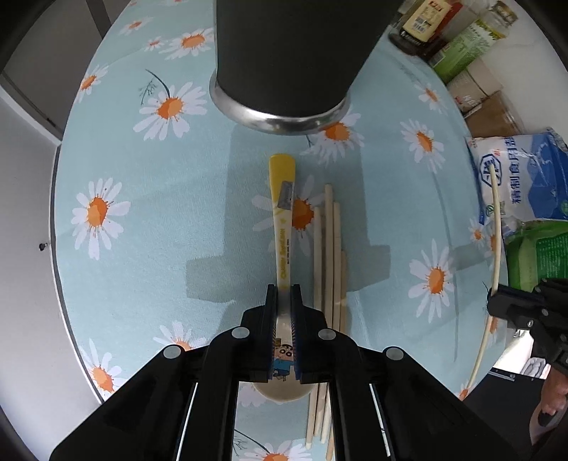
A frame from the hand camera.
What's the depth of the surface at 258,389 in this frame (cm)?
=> About 10.6 cm
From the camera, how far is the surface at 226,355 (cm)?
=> About 6.7 cm
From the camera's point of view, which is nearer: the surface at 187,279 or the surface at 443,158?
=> The surface at 187,279
